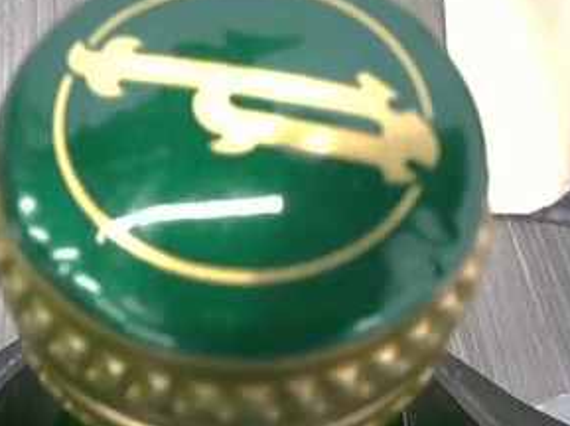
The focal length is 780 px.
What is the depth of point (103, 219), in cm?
6.9
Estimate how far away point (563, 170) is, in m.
0.287
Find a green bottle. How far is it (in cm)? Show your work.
Position in the image: (235, 186)
Edges: (24, 344), (444, 344)
Apparent size = 444 - 24 = 420 px
True size ~ 4.1 cm
Distance = focal length * true size / apparent size = 780 * 4.1 / 420 = 7.6 cm
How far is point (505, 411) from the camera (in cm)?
10.5
